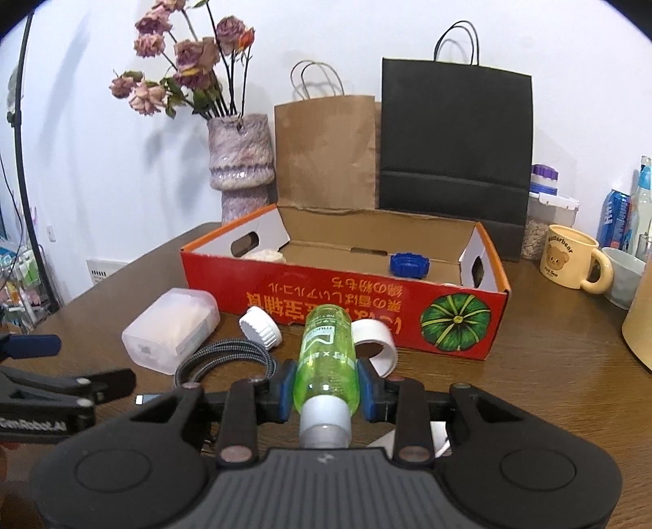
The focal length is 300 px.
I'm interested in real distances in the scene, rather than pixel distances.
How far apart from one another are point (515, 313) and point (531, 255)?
21.5 centimetres

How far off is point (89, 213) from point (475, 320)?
1.252 metres

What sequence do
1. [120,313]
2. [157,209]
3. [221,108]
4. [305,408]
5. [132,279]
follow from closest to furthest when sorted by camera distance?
1. [305,408]
2. [120,313]
3. [132,279]
4. [221,108]
5. [157,209]

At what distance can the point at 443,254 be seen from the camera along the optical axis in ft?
1.412

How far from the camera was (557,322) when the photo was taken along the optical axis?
28.4 cm

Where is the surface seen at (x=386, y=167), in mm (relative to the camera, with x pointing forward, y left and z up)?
(450, -95, 203)

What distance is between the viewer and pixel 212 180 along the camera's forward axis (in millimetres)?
536

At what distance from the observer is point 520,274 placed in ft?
1.314

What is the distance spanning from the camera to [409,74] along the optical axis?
37.1 cm

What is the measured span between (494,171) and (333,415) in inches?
18.05

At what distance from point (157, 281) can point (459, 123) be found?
0.521 meters

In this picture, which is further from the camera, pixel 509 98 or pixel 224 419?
pixel 509 98

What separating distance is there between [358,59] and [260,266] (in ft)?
1.594

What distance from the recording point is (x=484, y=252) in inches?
12.36

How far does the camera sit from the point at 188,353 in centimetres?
24.1

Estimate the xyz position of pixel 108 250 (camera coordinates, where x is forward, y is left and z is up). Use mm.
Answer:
(911, 822, 164)

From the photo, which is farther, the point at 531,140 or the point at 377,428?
the point at 531,140

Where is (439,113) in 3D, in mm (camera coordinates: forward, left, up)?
(386, -173, 280)

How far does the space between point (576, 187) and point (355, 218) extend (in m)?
0.486

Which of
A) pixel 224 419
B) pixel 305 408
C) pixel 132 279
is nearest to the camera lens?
pixel 224 419

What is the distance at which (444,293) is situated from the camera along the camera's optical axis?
22.3 centimetres

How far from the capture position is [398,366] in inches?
9.60

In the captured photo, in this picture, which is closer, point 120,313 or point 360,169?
point 120,313
